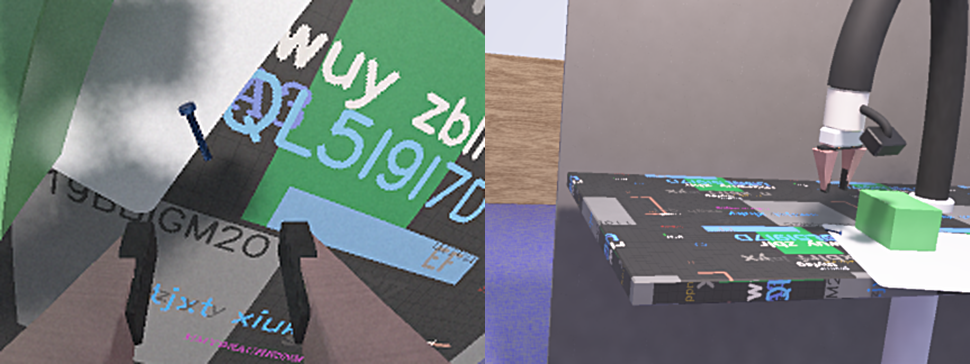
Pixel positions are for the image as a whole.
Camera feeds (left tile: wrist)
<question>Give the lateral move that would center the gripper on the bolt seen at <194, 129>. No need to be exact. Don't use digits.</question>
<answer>one centimetre left</answer>
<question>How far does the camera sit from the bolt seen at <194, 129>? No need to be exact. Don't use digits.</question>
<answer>sixteen centimetres</answer>
